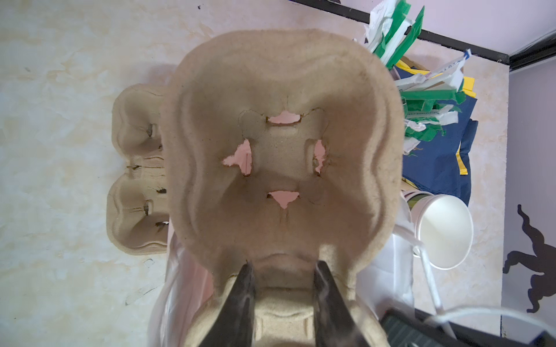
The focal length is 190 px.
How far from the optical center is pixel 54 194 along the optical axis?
0.294 meters

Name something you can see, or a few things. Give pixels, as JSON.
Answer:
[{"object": "beige pulp carrier", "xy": [282, 144]}]

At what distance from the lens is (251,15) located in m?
0.367

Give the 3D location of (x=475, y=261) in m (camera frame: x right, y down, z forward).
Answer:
(0.480, 0.224, 0.480)

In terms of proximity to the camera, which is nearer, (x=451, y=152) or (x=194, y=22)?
(x=194, y=22)

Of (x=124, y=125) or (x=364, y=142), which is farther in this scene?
(x=124, y=125)

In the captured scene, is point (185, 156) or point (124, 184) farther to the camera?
point (124, 184)

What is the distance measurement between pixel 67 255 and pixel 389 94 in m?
0.457

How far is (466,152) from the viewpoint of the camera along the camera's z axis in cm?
40.4

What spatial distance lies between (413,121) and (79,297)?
0.503 m

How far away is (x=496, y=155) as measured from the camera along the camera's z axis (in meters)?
0.504

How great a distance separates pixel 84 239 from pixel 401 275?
0.425m

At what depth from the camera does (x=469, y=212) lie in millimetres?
252

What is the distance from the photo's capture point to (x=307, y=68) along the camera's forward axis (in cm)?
8.8

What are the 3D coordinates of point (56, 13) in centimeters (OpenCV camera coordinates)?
(-34.7, -21.9, 29.8)

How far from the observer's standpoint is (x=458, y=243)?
0.263 m

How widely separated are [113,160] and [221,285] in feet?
1.095

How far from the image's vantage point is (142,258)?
31.9cm
